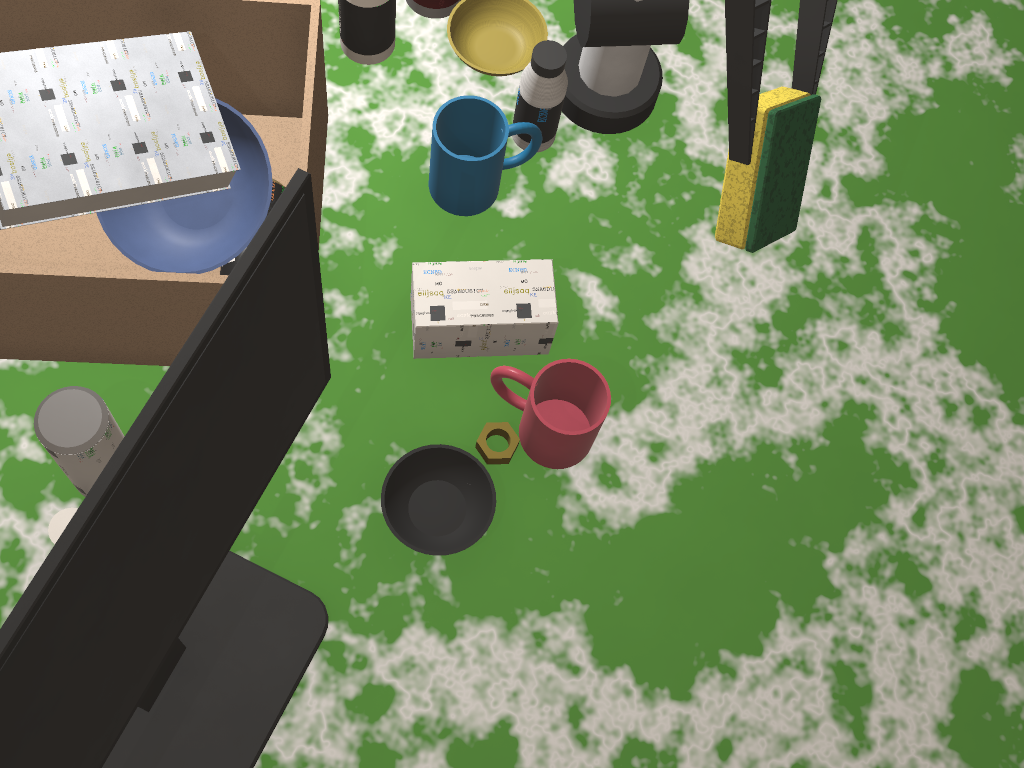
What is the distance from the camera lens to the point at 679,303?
45.39 inches

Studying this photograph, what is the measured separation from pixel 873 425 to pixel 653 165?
317mm

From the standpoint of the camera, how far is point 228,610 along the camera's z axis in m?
1.00

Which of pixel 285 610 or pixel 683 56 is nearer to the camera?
pixel 285 610

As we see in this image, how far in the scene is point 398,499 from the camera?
3.444ft

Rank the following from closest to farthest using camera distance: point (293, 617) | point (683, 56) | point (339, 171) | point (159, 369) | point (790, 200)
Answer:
point (790, 200)
point (293, 617)
point (159, 369)
point (339, 171)
point (683, 56)

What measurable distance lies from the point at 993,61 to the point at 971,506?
0.48m

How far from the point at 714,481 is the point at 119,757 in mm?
529

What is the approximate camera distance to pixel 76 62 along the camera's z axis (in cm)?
97.3

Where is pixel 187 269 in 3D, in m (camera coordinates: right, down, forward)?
(-0.269, -0.095, 1.051)

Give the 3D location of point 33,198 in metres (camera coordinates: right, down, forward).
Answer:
(-0.350, -0.136, 0.927)

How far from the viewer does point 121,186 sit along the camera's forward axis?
0.96m

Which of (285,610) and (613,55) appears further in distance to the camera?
(613,55)

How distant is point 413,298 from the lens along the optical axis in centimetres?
106.7

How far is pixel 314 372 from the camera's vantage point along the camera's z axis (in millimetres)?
929

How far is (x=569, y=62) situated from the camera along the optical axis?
1195mm

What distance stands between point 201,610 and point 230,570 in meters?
0.04
